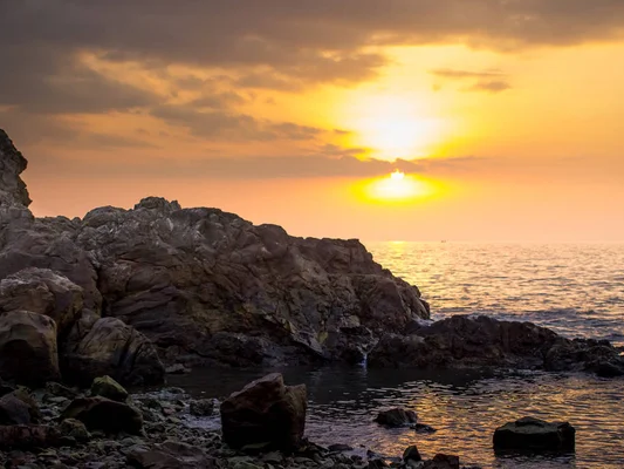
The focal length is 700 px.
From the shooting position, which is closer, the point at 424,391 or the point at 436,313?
the point at 424,391

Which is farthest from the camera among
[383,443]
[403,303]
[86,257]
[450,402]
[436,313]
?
[436,313]

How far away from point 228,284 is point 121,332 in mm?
15331

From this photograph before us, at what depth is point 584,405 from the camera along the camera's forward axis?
35685mm

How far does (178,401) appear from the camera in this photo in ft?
111

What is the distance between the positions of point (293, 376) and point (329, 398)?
6.80 metres

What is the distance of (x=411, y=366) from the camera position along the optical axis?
48095mm

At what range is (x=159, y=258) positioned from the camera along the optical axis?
51996 mm

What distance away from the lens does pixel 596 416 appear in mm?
33020

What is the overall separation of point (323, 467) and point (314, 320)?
30475mm

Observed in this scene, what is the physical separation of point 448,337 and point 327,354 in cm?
878

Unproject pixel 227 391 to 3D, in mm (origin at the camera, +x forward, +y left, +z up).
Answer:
(38268, 4613, -8554)

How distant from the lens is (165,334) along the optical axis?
4858cm

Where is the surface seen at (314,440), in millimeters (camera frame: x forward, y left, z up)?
(28162, -93, -8257)

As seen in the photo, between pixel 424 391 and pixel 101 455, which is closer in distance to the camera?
pixel 101 455

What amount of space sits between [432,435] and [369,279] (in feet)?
100

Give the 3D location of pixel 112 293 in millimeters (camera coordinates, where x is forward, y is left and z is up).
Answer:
(49042, 13996, -4160)

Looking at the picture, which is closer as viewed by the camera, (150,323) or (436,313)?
(150,323)

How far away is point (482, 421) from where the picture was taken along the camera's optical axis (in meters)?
32.1

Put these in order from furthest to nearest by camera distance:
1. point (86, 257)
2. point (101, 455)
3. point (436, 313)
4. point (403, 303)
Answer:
point (436, 313), point (403, 303), point (86, 257), point (101, 455)

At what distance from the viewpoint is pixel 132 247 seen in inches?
2058

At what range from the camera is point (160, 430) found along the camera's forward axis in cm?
2603

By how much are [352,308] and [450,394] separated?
18.4m
